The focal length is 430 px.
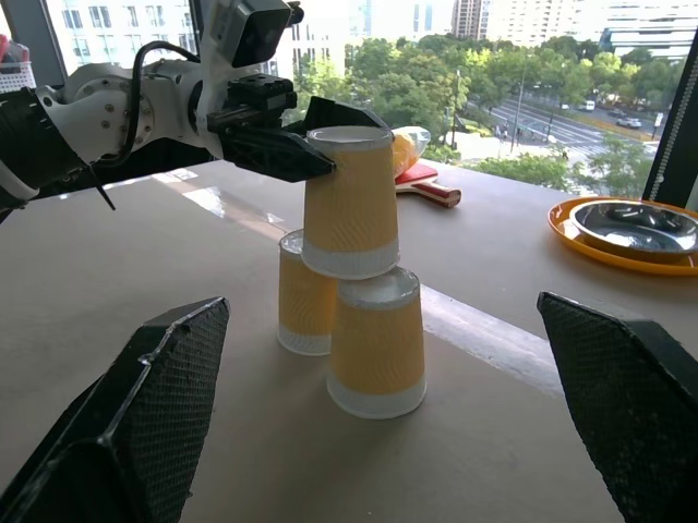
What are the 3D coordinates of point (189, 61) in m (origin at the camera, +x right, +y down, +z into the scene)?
(-0.119, -0.157, 0.336)

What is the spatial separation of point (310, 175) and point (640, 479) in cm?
20.9

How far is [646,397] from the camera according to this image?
0.221 feet

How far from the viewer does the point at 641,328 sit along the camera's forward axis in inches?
2.86

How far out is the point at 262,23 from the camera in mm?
271

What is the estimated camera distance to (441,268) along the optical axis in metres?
0.445

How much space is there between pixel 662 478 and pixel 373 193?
0.661ft

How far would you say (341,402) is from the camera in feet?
0.952

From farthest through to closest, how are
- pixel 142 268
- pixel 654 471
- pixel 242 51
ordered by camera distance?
pixel 142 268
pixel 242 51
pixel 654 471

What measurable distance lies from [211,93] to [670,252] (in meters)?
0.452

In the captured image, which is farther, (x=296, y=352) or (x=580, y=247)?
(x=580, y=247)

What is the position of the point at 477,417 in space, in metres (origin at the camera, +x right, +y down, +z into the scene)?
(0.087, 0.100, 0.281)

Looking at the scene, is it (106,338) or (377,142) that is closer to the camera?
(377,142)

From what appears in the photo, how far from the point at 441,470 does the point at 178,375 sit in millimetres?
217

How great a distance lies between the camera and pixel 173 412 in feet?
0.238

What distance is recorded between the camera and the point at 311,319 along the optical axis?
32.9cm

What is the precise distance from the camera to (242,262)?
466 millimetres

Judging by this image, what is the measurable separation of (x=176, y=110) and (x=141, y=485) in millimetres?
314

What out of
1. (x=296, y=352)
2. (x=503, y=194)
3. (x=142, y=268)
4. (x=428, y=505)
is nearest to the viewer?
(x=428, y=505)

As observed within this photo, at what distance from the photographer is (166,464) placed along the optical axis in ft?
0.227

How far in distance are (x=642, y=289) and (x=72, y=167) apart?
49.6cm

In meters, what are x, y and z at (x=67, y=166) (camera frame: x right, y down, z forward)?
(-0.197, -0.070, 0.310)

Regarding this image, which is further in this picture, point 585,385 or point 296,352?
point 296,352
